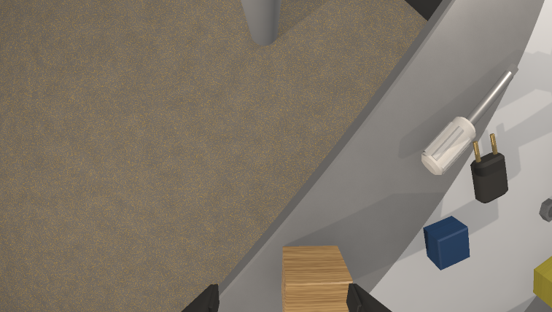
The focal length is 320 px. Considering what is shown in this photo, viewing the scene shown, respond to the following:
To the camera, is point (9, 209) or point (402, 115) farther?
point (9, 209)

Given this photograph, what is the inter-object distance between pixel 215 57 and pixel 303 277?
0.967 meters

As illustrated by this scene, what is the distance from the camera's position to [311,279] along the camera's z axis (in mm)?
191

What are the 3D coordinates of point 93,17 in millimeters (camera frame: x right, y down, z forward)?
(-683, -529, 998)

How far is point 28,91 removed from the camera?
1036 millimetres

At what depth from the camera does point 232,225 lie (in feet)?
3.751

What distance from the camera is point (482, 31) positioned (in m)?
0.214

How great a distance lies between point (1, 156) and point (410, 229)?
1.585 m

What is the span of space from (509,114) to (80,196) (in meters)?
1.341

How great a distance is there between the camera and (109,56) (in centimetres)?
102.8

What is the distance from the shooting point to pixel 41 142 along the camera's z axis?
1074 mm

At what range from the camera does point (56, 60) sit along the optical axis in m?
1.020

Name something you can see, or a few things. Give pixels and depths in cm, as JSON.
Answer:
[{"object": "screwdriver", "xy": [461, 130], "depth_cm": 20.5}, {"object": "nut", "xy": [548, 213], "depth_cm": 24.1}, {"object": "block", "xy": [314, 289], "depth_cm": 18.7}, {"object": "plug", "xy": [488, 173], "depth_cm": 21.5}]

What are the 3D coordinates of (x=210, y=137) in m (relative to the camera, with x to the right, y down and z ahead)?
(-0.225, -0.064, 1.087)

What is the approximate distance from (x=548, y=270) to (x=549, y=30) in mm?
242

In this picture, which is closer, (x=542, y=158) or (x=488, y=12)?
(x=488, y=12)

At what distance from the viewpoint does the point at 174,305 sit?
120.2 cm
